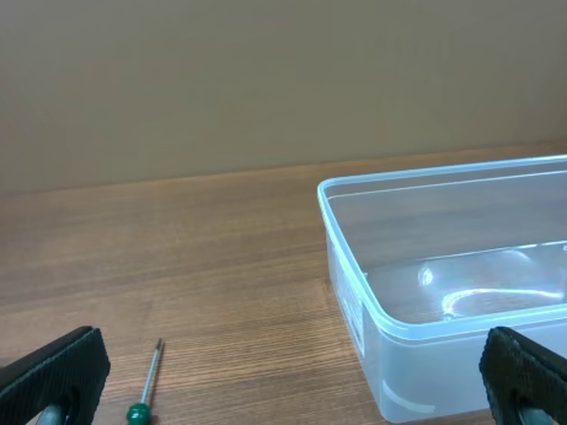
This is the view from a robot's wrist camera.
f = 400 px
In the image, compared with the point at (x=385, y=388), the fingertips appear higher.
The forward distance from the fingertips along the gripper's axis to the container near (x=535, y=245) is 27.2 cm.
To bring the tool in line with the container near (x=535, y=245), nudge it right.
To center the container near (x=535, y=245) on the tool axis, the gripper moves 24.1 cm right and 14.1 cm down.
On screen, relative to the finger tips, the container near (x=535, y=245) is higher.
